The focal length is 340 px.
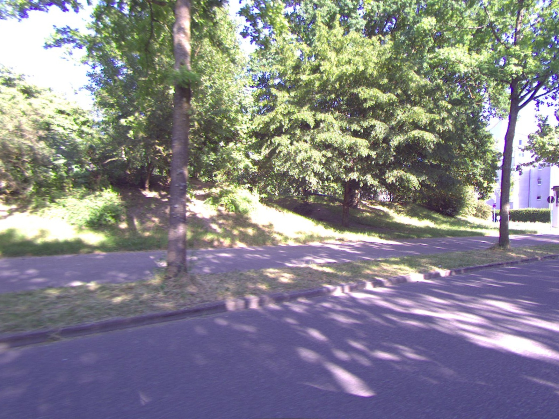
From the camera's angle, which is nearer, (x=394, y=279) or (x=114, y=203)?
(x=394, y=279)

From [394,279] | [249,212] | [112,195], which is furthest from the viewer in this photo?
[249,212]

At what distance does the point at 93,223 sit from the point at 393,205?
2316 centimetres

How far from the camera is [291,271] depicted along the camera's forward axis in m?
7.52

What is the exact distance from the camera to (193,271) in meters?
7.44

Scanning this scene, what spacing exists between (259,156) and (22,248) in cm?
887

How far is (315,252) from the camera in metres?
10.7

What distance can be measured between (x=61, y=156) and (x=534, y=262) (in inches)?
644

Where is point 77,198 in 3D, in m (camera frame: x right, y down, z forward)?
(-6.71, -0.36, 11.67)

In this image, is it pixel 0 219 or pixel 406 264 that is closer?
pixel 406 264

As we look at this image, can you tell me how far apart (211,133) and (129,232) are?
6.35 m

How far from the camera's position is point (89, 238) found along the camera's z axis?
33.6ft

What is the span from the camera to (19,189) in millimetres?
10567

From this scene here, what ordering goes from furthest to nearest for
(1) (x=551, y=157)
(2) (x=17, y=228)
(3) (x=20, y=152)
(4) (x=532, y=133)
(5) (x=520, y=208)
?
(5) (x=520, y=208), (1) (x=551, y=157), (4) (x=532, y=133), (3) (x=20, y=152), (2) (x=17, y=228)

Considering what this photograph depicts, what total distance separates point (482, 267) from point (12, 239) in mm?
12945

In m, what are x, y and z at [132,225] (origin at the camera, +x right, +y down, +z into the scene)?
(-4.91, 0.52, 11.64)

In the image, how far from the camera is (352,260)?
9.33 meters

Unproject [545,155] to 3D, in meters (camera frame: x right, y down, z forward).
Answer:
(19.29, -3.75, 24.40)

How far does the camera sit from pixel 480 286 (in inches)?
283

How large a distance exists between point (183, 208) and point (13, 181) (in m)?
7.71

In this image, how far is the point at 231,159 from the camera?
14.7 m

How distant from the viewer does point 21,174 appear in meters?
12.1

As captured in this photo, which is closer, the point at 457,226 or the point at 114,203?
the point at 114,203
